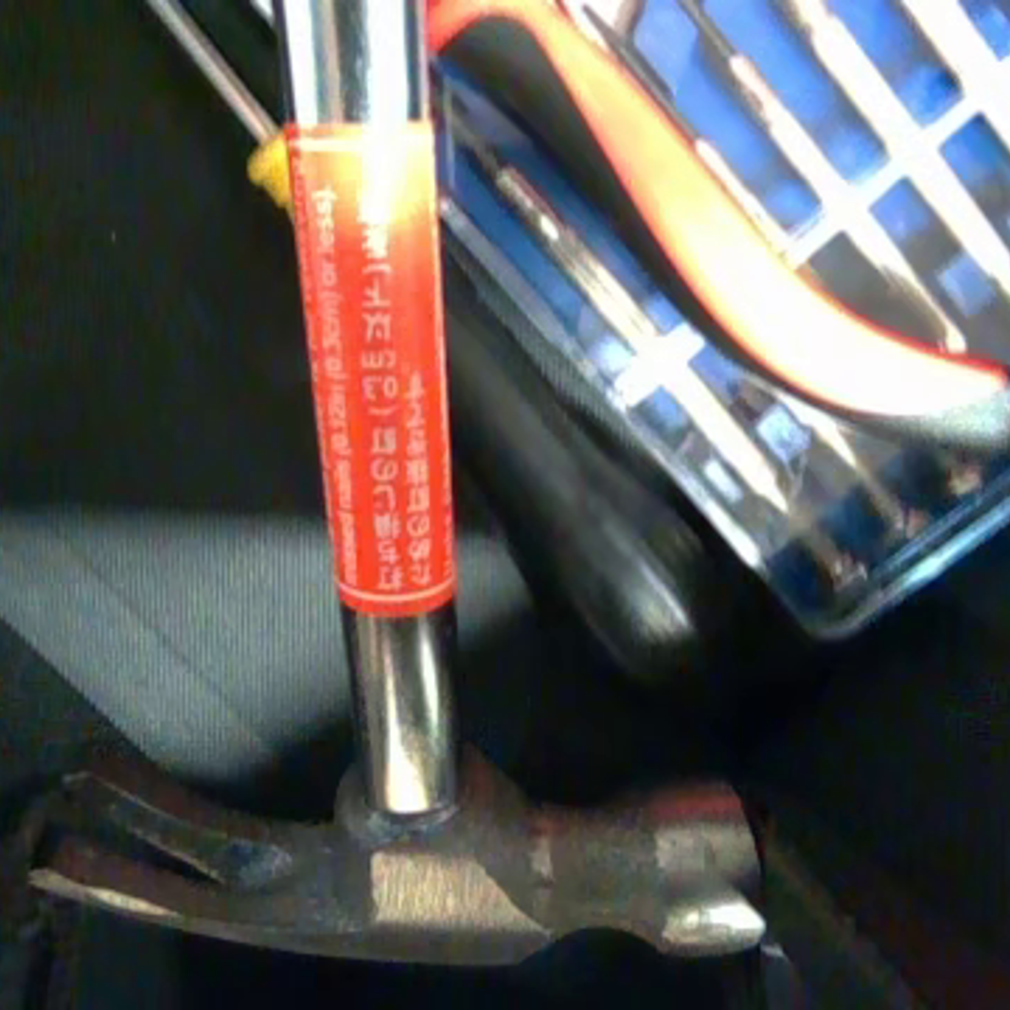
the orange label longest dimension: 3.5cm
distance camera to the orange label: 5.8cm
